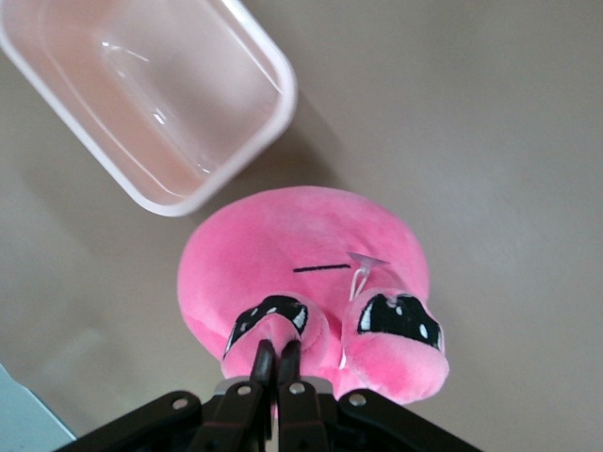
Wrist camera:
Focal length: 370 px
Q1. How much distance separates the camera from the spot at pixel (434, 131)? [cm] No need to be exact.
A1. It's about 49 centimetres away.

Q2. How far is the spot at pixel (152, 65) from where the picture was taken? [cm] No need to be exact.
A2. Looks like 53 centimetres.

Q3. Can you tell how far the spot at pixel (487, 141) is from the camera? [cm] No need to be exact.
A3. It's 48 centimetres away.

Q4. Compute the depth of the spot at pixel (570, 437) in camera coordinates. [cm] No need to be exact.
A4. Maybe 55 centimetres.

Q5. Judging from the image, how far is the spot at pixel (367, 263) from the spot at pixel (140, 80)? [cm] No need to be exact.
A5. Around 49 centimetres.

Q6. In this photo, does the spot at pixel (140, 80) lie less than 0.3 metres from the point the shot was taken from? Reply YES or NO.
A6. NO.

